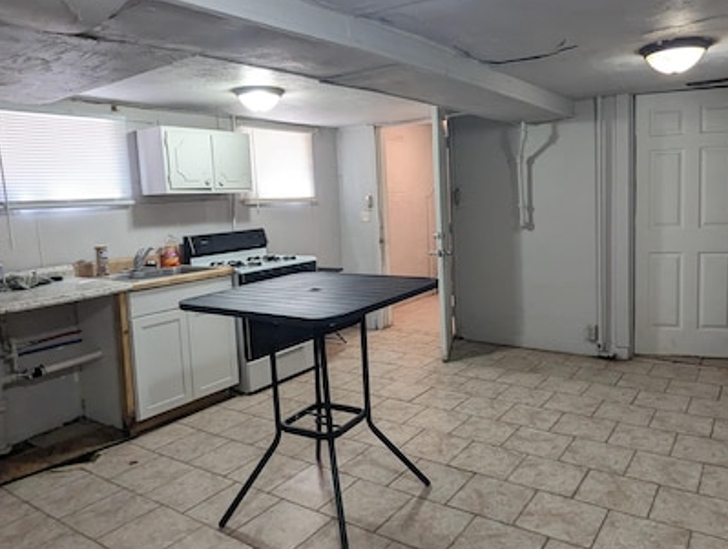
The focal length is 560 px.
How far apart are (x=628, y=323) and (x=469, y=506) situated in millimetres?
2463

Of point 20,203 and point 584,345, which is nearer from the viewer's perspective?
point 20,203

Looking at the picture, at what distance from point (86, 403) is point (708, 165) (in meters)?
4.56

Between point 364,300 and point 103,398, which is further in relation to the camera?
point 103,398

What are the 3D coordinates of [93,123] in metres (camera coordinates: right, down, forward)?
(-1.75, -1.00, 3.78)

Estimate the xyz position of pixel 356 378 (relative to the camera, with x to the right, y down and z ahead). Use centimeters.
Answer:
(-4, 77, 426)

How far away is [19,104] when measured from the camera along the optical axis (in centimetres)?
337

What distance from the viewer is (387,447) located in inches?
113

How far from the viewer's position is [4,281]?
3.26 meters

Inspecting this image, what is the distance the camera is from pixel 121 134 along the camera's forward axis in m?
3.92

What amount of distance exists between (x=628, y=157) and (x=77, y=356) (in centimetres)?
402

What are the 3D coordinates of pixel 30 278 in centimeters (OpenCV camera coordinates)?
(-189, 1, 335)

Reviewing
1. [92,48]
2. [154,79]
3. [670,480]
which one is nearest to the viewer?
[92,48]

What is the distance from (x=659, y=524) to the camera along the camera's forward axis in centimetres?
224

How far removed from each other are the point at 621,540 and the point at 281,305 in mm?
1625

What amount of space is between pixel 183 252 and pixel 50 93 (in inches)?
61.5

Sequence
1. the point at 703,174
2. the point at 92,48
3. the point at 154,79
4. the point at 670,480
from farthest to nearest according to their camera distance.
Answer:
the point at 703,174
the point at 154,79
the point at 670,480
the point at 92,48

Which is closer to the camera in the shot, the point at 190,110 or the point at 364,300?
the point at 364,300

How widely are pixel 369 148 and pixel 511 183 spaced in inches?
61.2

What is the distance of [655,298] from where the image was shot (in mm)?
4227

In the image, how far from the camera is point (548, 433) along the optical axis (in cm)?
311

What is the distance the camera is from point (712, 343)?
13.4ft

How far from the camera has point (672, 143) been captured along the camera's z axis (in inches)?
157
